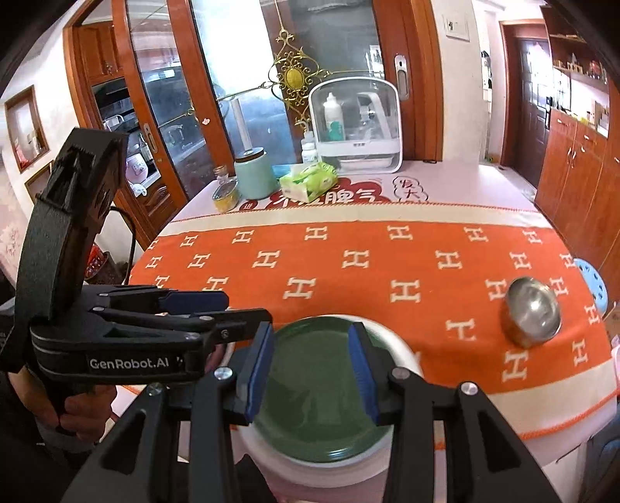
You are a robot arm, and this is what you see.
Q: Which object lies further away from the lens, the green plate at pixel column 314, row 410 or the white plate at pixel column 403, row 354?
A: white plate
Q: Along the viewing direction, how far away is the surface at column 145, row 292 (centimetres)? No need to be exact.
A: 14
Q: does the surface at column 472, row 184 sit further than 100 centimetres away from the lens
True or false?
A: False.
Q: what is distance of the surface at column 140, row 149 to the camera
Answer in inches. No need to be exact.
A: 50
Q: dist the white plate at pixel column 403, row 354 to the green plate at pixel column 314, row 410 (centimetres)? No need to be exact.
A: 12
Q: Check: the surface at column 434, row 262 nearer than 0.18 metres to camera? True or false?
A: False.
